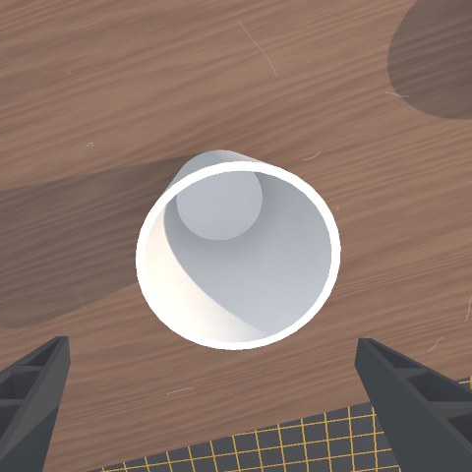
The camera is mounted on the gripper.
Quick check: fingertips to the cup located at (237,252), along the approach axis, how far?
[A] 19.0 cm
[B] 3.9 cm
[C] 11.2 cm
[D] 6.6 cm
C
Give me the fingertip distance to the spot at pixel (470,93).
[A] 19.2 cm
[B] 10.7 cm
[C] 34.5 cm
A
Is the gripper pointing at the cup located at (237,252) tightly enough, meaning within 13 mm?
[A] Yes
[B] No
B
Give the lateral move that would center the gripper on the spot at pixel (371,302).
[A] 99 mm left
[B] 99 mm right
B
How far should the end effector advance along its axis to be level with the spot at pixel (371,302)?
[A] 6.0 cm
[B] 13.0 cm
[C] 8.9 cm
B
